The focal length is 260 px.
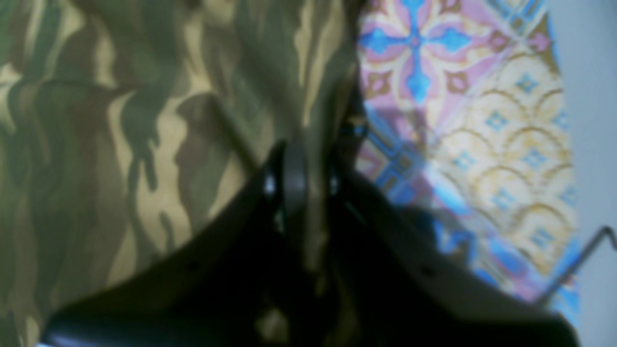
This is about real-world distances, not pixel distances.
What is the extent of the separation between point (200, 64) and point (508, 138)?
0.527ft

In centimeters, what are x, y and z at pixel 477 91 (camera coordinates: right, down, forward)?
(8.8, -4.3, 13.7)

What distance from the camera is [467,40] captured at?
0.456ft

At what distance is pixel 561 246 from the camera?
0.135 m

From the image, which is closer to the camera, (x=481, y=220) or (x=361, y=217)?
(x=361, y=217)

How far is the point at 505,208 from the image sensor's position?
0.439 feet

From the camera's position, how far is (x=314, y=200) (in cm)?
11.0

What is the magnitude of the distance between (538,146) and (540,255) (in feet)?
0.184

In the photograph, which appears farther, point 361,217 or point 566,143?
point 566,143

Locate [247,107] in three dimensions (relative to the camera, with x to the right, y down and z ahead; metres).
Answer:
(-0.029, -0.031, 0.124)

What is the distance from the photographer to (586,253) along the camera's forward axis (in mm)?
136

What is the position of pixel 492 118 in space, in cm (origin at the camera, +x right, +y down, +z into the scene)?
(9.5, -2.9, 13.7)

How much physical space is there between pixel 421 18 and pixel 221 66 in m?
0.106

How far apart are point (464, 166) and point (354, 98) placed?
2.61 inches

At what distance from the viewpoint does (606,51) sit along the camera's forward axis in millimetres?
147

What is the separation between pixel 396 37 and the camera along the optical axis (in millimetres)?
136

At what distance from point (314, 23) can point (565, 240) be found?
0.551ft

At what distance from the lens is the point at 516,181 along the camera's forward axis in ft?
0.445

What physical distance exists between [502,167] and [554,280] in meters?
0.063

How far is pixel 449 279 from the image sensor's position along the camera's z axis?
0.055 metres

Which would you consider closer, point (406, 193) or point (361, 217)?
point (361, 217)
